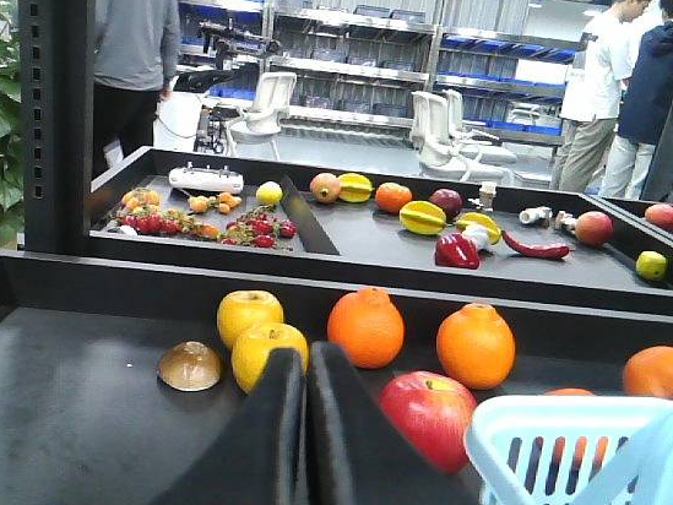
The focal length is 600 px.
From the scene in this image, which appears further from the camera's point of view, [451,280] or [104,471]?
[451,280]

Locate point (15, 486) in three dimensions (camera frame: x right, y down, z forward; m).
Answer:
(-0.248, 0.181, 0.466)

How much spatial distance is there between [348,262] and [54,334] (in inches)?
15.67

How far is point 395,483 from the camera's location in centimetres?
7.3

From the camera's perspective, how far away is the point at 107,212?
1.10m

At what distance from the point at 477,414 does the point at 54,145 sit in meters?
0.60

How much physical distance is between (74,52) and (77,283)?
28.3 cm

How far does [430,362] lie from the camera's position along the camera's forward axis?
76.4 centimetres

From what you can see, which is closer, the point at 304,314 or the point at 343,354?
the point at 343,354

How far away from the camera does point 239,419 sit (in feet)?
0.29

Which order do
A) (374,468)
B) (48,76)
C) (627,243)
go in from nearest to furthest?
(374,468) → (48,76) → (627,243)

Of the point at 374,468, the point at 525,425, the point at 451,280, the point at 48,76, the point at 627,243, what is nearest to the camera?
the point at 374,468

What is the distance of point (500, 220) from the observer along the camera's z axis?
1460mm

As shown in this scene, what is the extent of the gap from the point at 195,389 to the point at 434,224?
75.0cm

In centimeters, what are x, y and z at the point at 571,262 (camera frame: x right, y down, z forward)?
(46.3, 2.0, 122.8)

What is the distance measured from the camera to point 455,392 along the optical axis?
0.56 meters

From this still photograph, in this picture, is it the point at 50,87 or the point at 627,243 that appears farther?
the point at 627,243

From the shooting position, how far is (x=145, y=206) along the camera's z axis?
44.85 inches

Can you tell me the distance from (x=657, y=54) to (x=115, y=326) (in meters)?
2.88

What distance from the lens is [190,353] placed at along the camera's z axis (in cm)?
65.4

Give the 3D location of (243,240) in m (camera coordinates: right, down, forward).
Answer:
(-0.158, -0.020, 1.015)

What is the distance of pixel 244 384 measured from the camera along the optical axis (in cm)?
62.3

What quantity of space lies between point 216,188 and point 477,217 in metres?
0.55
